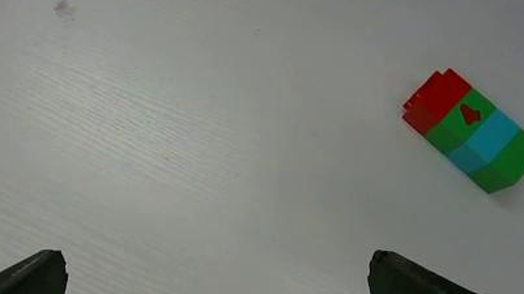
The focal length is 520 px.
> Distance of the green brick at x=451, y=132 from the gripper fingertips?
22.8cm.
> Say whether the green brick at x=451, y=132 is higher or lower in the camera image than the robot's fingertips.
Higher.
